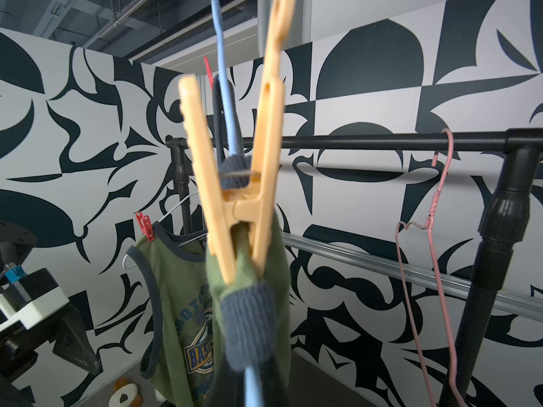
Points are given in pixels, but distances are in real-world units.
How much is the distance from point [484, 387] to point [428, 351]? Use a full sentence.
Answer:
The actual distance between point [484, 387] and point [428, 351] is close to 10.8 cm.
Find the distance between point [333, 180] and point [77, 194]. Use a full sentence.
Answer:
The real-world distance between point [333, 180] and point [77, 194] is approximately 71.5 cm.
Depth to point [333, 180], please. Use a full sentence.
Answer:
From where the picture was taken, point [333, 180] is about 64.5 cm away.
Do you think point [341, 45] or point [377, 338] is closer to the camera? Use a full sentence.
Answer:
The nearer to the camera, of point [341, 45] and point [377, 338], is point [341, 45].
